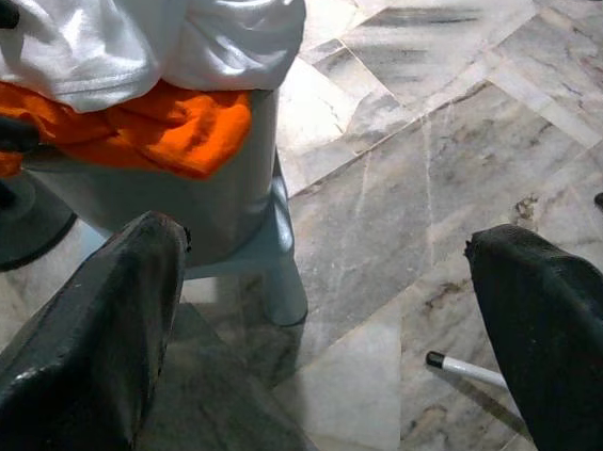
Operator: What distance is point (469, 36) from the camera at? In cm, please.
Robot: 129.1
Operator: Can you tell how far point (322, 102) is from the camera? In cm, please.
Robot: 116.1
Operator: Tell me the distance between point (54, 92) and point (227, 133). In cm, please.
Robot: 11.6
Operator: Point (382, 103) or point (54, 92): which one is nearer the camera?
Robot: point (54, 92)
